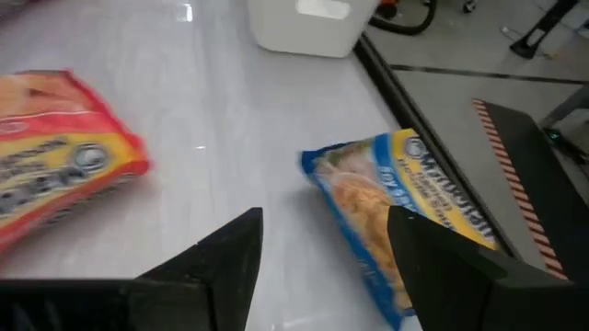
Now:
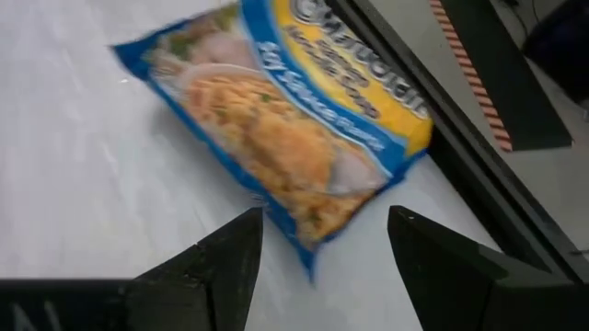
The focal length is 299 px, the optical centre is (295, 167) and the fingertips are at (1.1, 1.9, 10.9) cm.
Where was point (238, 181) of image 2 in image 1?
[354, 252]
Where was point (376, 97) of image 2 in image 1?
[456, 220]
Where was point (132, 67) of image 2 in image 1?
[305, 165]
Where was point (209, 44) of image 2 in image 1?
[350, 160]
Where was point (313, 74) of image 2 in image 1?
[413, 193]
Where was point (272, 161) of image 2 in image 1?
[384, 244]
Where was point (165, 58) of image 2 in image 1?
[324, 163]
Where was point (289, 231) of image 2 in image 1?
[384, 297]
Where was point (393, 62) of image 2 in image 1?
[468, 197]
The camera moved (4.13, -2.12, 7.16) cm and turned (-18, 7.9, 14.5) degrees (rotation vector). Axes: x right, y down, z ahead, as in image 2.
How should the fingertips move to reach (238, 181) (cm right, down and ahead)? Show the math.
Same point in image 1: (354, 252)
Lens distortion: small
With the camera's turn undone = (354, 252) rotated by (18, -7.9, -14.5) degrees = (318, 145)
Parallax in x = 318 − 238 = 80 px
Pixels from centre = 318 − 295 = 23 px
Depth = (focal length × move right − pixels from centre × move ahead) / parallax = (299 × 4.13 − 23 × 7.16) / 80 = (1234.87 − 164.68) / 80 = 1070.19 / 80 = 13.4 cm
Right of the camera = (x − centre x) × depth / focal length = (238 − 295) × 13.4 / 299 = -2.6 cm
Down from the camera = (y − centre y) × depth / focal length = (181 − 167) × 13.4 / 299 = 0.6 cm
From the fingertips = (right, down, depth) − fingertips = (-2.6, 0.6, 13.4) − (1.1, 1.9, 10.9) = (-3.7, -1.3, 2.5) cm
Between the fingers? no
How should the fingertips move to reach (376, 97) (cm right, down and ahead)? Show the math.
Same point in image 1: (456, 220)
Lens distortion: small
With the camera's turn undone = (456, 220) rotated by (18, -7.9, -14.5) degrees = (404, 91)
Parallax in x = 404 − 376 = 28 px
Pixels from centre = 404 − 295 = 109 px
Depth = (focal length × move right − pixels from centre × move ahead) / parallax = (299 × 4.13 − 109 × 7.16) / 28 = (1234.87 − 780.44) / 28 = 454.43 / 28 = 16.2 cm
Right of the camera = (x − centre x) × depth / focal length = (376 − 295) × 16.2 / 299 = 4.4 cm
Down from the camera = (y − centre y) × depth / focal length = (97 − 167) × 16.2 / 299 = -3.8 cm
From the fingertips = (right, down, depth) − fingertips = (4.4, -3.8, 16.2) − (1.1, 1.9, 10.9) = (3.3, -5.7, 5.3) cm
Between the fingers? no
